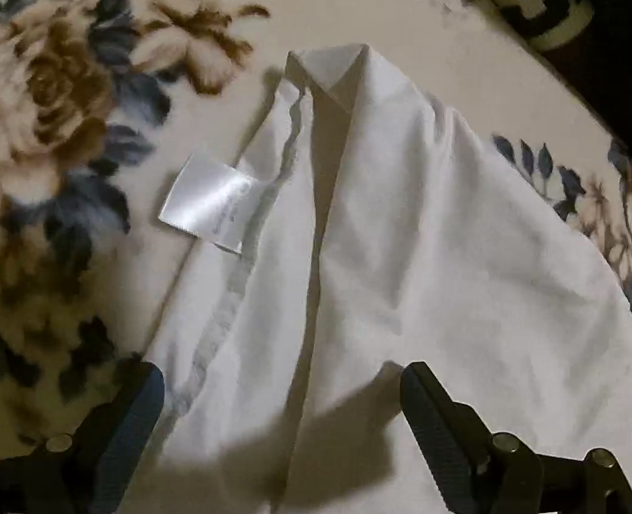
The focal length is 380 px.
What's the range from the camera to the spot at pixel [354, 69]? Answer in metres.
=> Close to 0.141 m.
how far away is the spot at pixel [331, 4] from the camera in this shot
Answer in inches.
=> Roughly 6.8 in from the viewpoint.
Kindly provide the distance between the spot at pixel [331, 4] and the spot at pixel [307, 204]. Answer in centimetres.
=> 12.4 cm
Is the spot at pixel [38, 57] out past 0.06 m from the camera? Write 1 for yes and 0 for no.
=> 1
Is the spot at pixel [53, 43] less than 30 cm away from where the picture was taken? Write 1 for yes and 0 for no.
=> 1
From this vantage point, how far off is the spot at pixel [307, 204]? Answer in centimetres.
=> The camera is 14.1 cm from the spot at pixel [307, 204].
